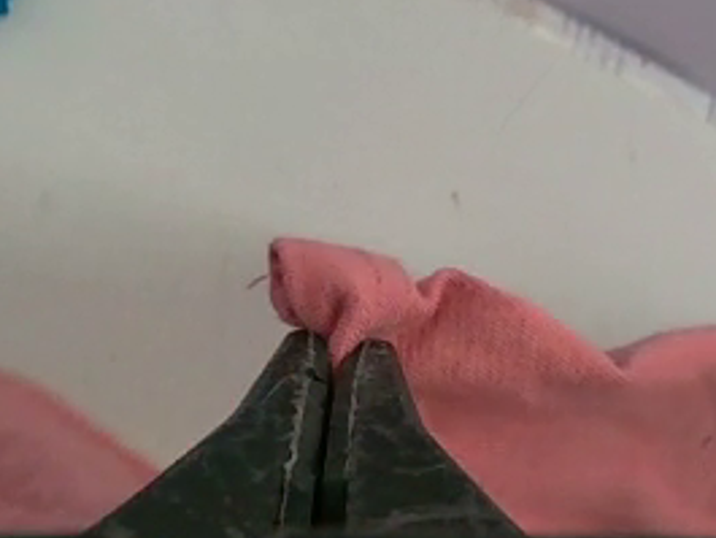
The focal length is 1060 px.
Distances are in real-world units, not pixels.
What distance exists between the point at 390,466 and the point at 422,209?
2.019 ft

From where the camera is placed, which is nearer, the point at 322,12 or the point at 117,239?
the point at 117,239

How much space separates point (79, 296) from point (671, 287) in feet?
1.406

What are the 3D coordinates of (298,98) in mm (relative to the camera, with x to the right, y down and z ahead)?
(-38, -112, 696)

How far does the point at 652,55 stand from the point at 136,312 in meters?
0.496

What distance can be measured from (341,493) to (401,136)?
641 mm

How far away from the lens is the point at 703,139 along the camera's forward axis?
0.851 metres

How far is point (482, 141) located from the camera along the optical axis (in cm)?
75.1

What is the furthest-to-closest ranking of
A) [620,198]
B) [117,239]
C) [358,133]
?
1. [620,198]
2. [358,133]
3. [117,239]

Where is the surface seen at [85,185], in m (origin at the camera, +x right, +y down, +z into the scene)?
(-0.156, -0.048, 0.613)

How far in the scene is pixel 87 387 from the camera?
57.3 cm

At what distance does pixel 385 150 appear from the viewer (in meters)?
0.711

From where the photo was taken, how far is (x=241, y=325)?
2.048 ft

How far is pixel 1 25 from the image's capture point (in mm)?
625

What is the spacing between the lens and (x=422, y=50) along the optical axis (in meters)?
0.757

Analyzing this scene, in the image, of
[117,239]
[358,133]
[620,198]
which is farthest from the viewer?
[620,198]

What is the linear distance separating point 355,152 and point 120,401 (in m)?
0.230

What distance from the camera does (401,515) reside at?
8.5 cm

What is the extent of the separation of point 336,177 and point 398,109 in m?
0.077

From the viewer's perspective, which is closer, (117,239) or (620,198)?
(117,239)

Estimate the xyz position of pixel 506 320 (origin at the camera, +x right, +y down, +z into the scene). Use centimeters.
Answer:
(2.3, 0.8, 16.2)

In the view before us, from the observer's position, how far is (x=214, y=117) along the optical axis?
0.665 meters
